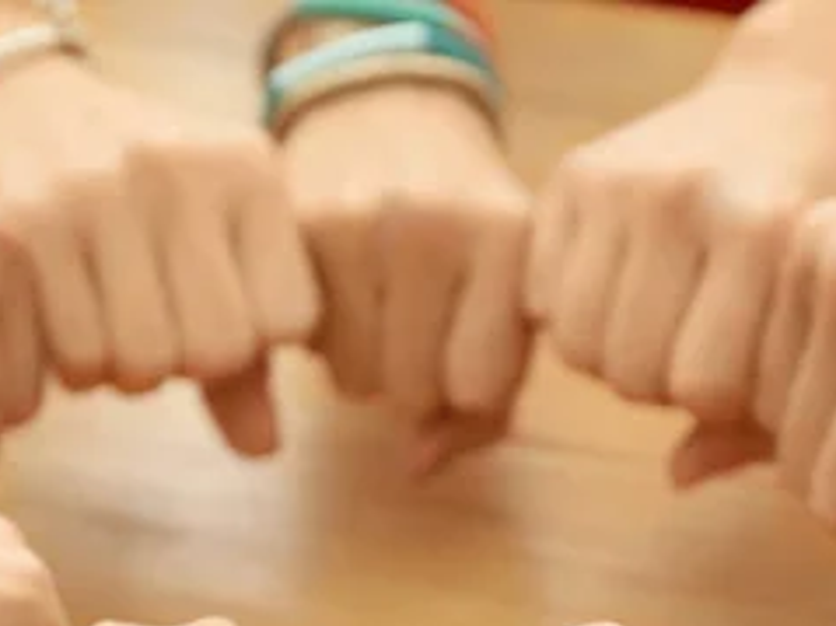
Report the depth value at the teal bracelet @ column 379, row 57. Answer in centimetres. 84.3
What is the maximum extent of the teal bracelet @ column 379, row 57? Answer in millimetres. 58
